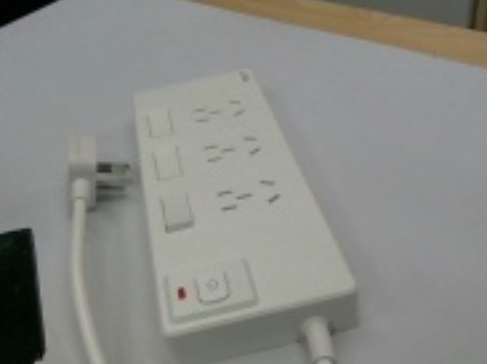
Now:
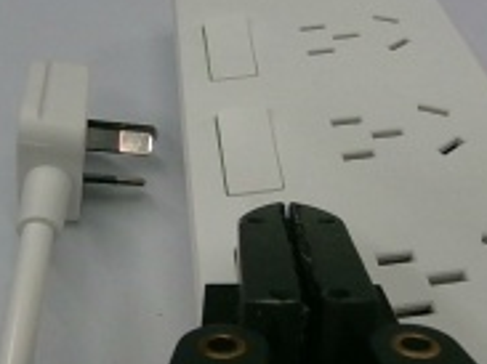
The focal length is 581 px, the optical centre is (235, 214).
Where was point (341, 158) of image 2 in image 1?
[207, 161]
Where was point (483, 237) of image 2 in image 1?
[260, 181]
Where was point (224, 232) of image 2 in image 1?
[156, 193]
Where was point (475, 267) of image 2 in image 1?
[255, 191]
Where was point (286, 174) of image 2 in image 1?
[183, 170]
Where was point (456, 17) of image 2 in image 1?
[285, 97]
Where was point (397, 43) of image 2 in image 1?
[238, 112]
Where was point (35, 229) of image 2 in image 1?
[79, 202]
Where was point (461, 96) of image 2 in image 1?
[262, 131]
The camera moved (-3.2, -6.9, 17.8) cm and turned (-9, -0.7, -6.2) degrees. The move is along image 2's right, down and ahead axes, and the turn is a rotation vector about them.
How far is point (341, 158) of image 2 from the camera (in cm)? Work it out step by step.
Match in image 1: (207, 161)
Lens distortion: small
Without the rotation = (207, 161) rotated by (9, 0.7, 6.2) degrees = (225, 65)
Parallax in x = 225 − 341 = -116 px
Pixels from centre = 225 − 235 = -10 px
Depth = (focal length × move right − pixels from centre × move ahead) ÷ parallax = (581 × (-3.2) − (-10) × 17.8) ÷ (-116) = (-1859.2 − (-178)) ÷ (-116) = -1681.2 ÷ (-116) = 14.5 cm
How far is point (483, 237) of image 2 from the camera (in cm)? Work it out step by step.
Match in image 1: (260, 181)
Lens distortion: small
Without the rotation = (260, 181) rotated by (9, 0.7, 6.2) degrees = (276, 91)
Parallax in x = 276 − 483 = -207 px
Pixels from centre = 276 − 235 = 41 px
Depth = (focal length × move right − pixels from centre × move ahead) ÷ parallax = (581 × (-3.2) − 41 × 17.8) ÷ (-207) = (-1859.2 − 729.8) ÷ (-207) = -2589 ÷ (-207) = 12.5 cm
